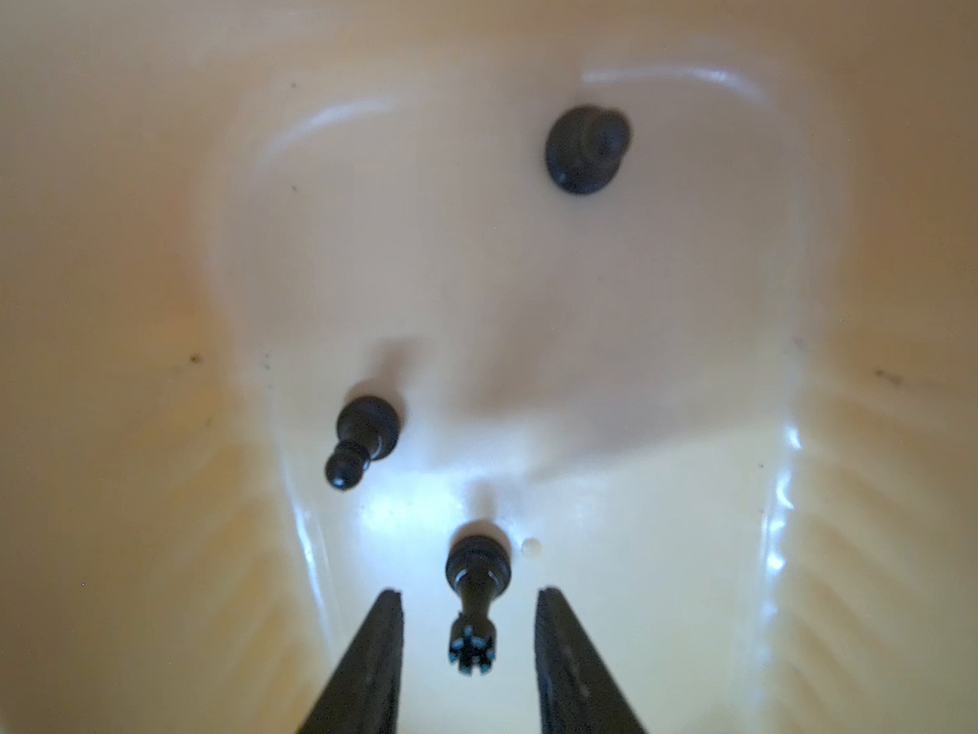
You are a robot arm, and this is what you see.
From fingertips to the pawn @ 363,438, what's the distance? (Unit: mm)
about 41 mm

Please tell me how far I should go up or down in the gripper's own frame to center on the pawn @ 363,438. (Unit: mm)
27 mm up

